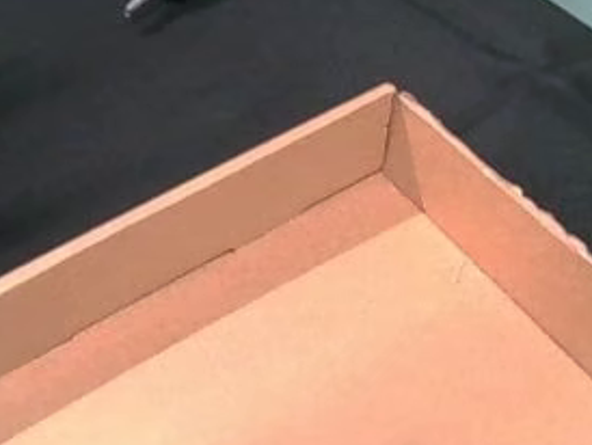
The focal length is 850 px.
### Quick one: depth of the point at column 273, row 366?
Roughly 27.4cm from the viewpoint.

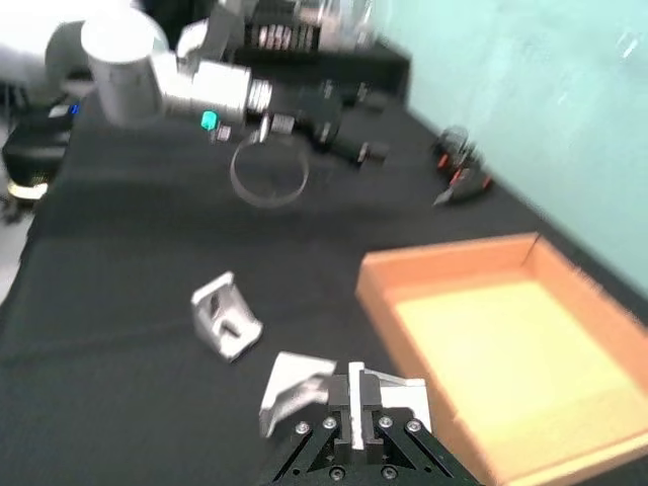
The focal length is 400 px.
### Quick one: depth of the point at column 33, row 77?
Roughly 36.3cm from the viewpoint.

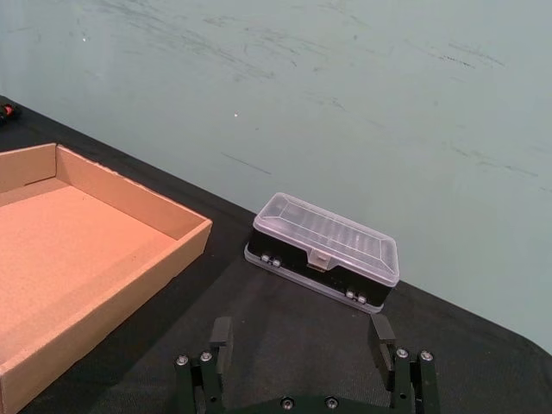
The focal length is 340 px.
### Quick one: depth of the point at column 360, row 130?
Roughly 62.0cm from the viewpoint.

